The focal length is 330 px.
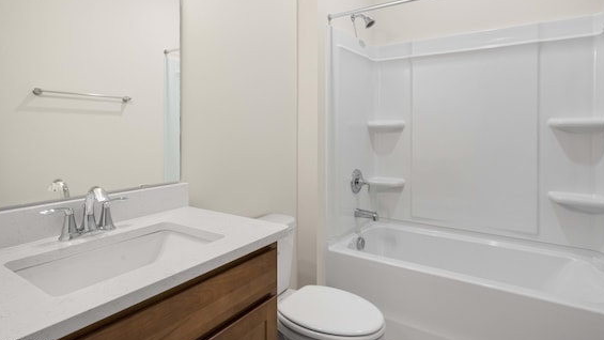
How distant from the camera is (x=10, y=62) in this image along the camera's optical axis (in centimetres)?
92

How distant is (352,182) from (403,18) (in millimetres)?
1373

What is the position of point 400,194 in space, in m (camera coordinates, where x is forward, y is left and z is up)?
(2.58, -0.80, -0.19)

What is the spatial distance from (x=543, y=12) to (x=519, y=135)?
801mm

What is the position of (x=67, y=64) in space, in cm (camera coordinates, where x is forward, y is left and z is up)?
(103, 71, 32)

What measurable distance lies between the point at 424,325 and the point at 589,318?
0.73 meters

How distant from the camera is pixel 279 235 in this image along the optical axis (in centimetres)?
103

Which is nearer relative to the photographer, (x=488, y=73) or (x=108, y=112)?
(x=108, y=112)

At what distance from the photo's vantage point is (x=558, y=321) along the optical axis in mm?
1383

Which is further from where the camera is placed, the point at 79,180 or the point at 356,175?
the point at 356,175

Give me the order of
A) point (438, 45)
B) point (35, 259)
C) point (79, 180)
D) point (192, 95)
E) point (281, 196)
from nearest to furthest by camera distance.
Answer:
1. point (35, 259)
2. point (79, 180)
3. point (192, 95)
4. point (281, 196)
5. point (438, 45)

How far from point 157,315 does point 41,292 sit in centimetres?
21

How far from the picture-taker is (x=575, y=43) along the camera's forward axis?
75.1 inches

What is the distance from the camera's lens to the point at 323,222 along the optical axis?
2054mm

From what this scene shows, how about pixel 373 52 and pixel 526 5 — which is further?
pixel 373 52

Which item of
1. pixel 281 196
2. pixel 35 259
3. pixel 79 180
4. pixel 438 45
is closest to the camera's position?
pixel 35 259

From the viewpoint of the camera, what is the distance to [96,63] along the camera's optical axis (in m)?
1.10

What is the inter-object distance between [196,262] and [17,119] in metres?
0.67

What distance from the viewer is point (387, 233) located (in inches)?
97.7

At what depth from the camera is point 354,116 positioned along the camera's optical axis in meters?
2.37

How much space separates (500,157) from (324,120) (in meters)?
1.24

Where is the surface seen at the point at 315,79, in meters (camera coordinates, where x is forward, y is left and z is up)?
(1.95, -0.09, 0.54)

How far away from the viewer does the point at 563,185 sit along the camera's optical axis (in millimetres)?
1961
